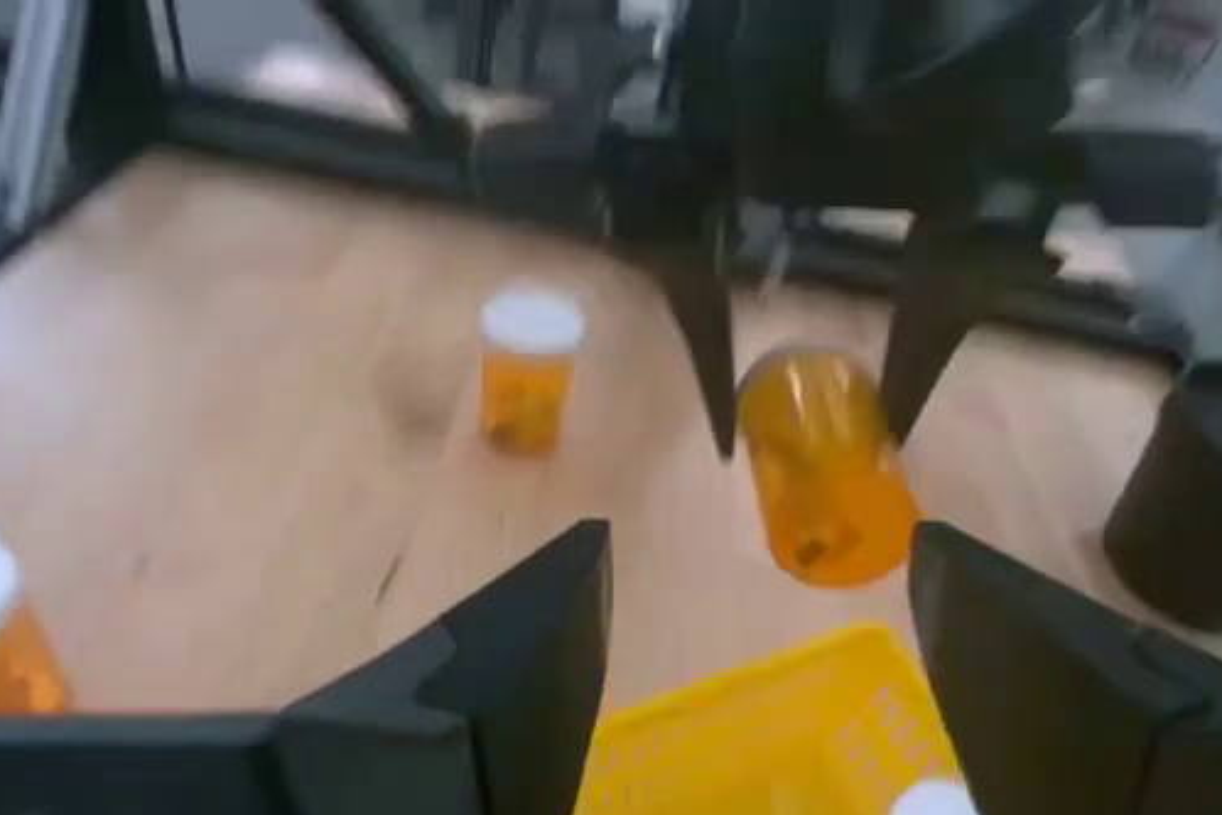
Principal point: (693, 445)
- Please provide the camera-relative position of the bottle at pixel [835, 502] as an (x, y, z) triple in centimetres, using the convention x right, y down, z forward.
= (3.8, 1.6, 20.5)
